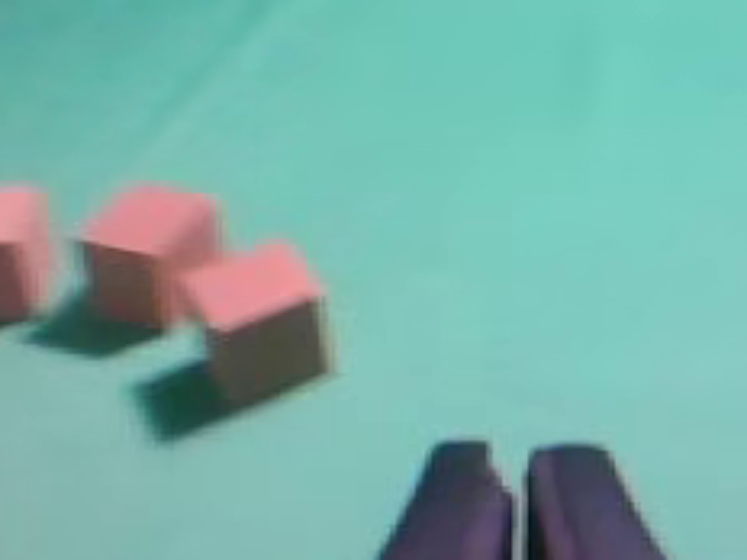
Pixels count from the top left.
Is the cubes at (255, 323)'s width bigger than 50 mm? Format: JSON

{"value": false}

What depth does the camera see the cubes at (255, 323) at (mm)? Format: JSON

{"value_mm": 415}

